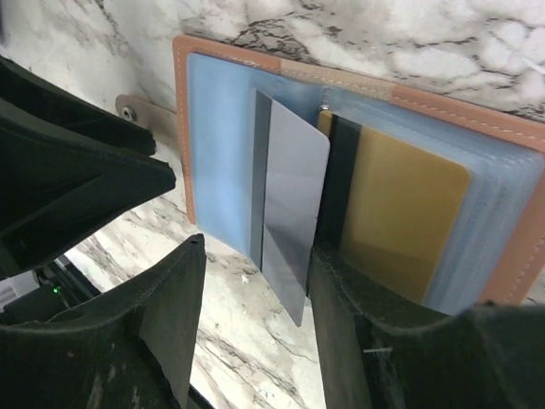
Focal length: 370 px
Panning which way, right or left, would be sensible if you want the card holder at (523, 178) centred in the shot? right
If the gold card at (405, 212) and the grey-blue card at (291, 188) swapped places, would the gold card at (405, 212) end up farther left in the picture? yes
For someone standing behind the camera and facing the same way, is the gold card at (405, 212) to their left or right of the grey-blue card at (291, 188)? right
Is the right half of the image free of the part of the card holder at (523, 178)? no
